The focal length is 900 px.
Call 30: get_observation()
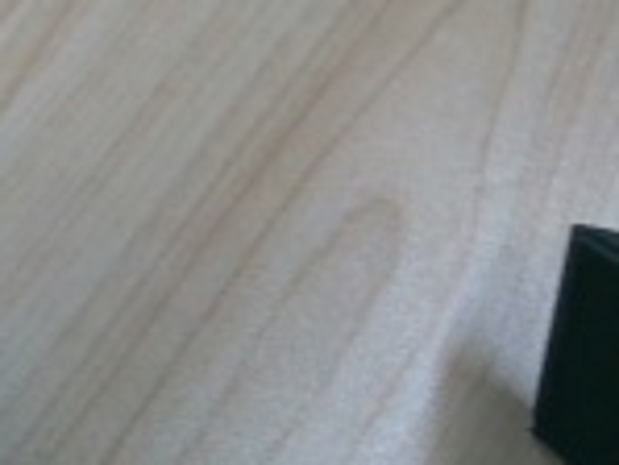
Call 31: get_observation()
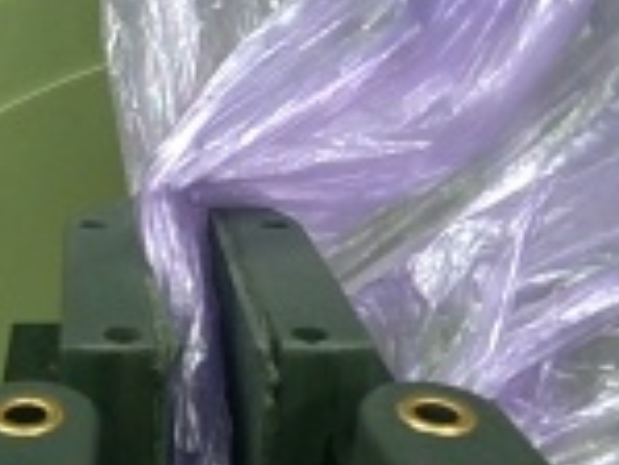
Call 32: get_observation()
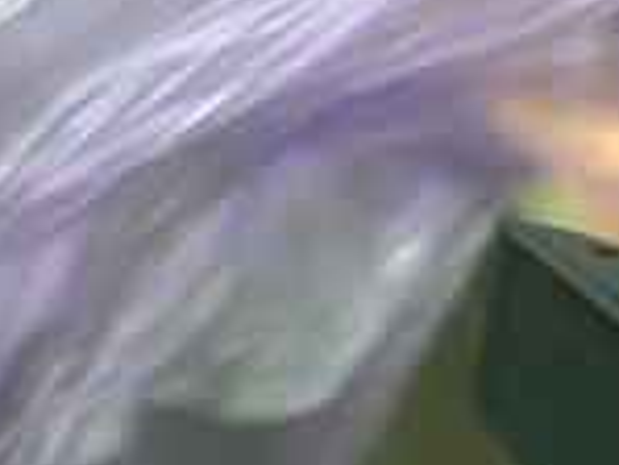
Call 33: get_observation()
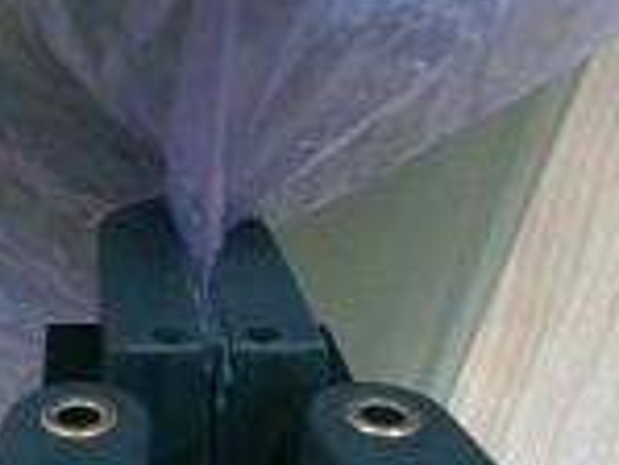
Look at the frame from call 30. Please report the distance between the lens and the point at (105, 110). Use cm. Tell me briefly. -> The point at (105, 110) sits about 11.6 cm away.
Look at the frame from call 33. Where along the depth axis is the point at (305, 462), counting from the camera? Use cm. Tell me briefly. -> 8.0 cm or so.
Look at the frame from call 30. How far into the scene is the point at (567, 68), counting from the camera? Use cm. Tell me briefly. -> It's roughly 13.4 cm from the lens.
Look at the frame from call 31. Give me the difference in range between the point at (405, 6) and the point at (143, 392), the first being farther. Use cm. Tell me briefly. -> By about 7.2 cm.
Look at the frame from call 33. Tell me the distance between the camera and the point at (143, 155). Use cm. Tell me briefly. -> Approximately 11.2 cm.
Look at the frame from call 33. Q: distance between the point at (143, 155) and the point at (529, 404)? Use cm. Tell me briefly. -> 16.3 cm
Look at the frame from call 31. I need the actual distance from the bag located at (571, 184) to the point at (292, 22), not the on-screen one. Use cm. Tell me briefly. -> Around 4.8 cm, point to point.
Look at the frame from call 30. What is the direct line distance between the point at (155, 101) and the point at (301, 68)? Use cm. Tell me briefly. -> About 2.1 cm.
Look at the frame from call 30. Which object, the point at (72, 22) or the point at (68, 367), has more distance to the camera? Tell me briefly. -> The point at (72, 22) is farther.
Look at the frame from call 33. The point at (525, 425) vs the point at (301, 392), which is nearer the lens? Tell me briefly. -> It looks like the point at (301, 392) is nearer.
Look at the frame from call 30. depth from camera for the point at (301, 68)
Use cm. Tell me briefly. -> I'd say 12.6 cm.
